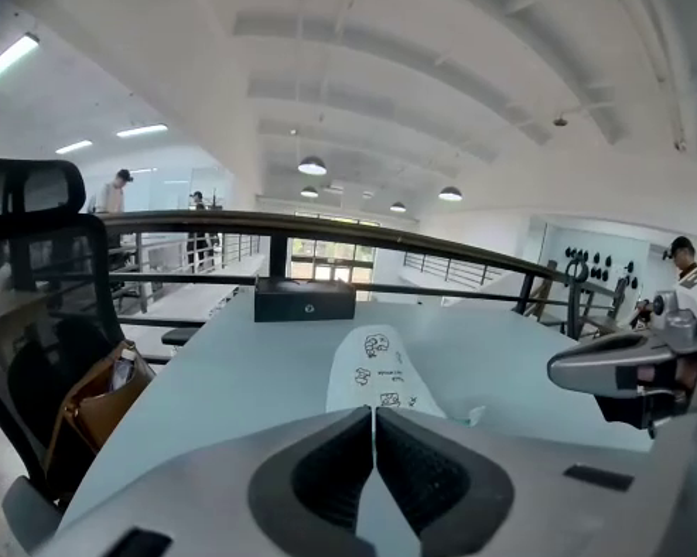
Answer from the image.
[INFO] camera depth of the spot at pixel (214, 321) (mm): 444
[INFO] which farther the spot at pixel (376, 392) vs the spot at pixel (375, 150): spot at pixel (375, 150)
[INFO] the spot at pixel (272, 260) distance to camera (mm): 750
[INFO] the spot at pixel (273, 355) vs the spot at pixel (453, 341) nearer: spot at pixel (273, 355)
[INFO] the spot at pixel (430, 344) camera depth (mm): 450
